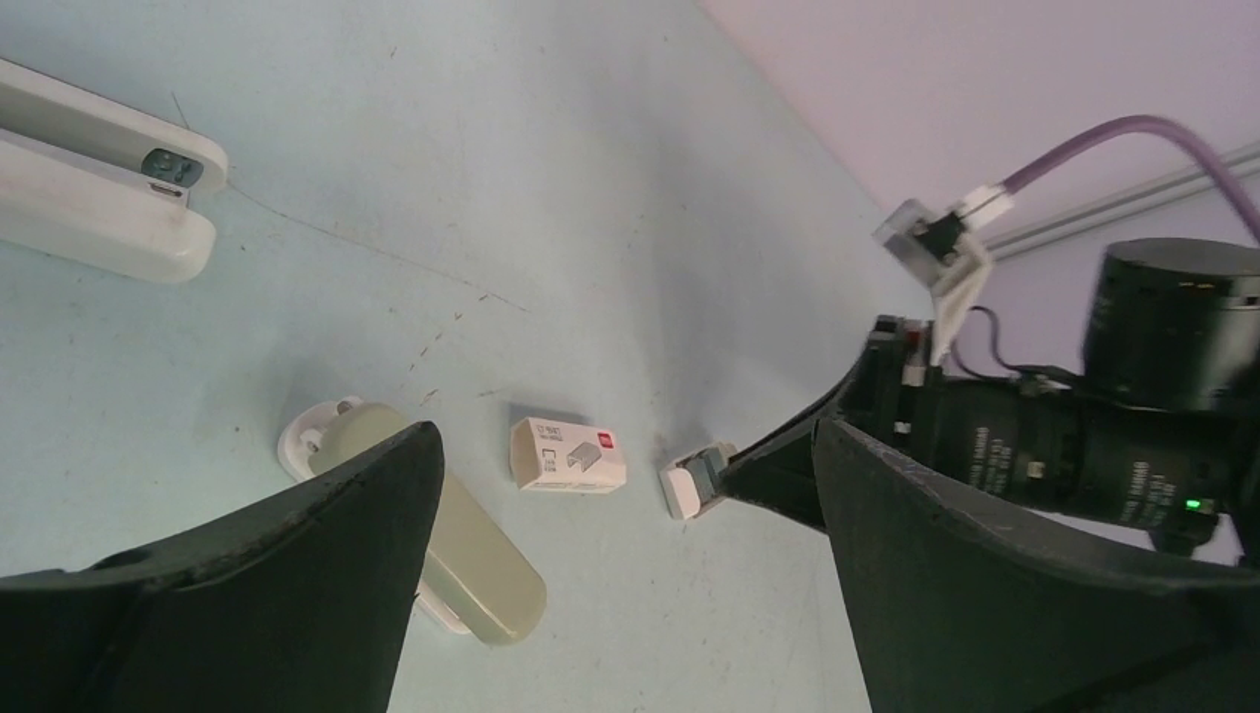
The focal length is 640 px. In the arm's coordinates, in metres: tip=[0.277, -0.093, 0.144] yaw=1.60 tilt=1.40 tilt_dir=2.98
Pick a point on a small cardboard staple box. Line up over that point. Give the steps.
Small cardboard staple box: pixel (566, 453)
Spot straight below the gripper: (353, 517)
Offset right in the picture ≈ 0.083 m
Offset up in the picture ≈ 0.039 m
Picture right, in the arm's axes = (cos(yaw), sin(yaw)) = (cos(1.60), sin(1.60)) = (-0.029, 1.000)
Picture up, in the arm's axes = (-sin(yaw), cos(yaw)) = (-1.000, -0.029)
Move = offset right × picture right + offset up × picture up = 0.083 × (-0.029, 1.000) + 0.039 × (-1.000, -0.029) = (-0.041, 0.082) m
New position = tip + move = (0.277, -0.093) + (-0.041, 0.082) = (0.236, -0.011) m
Length of the move = √((-0.041)² + 0.082²) = 0.092 m
Lined up already (within 0.02 m)? 0.092 ≥ 0.02, so no
